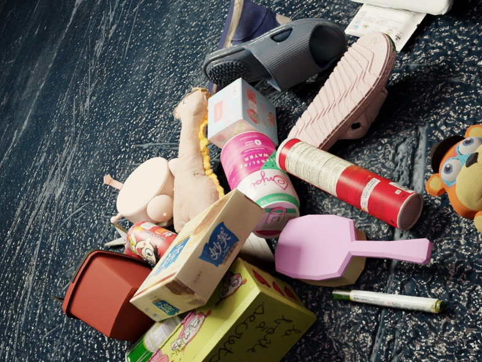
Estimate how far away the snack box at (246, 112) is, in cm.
95.9
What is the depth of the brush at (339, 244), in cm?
72.7
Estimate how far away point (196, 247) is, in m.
0.768
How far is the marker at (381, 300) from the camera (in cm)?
68.3
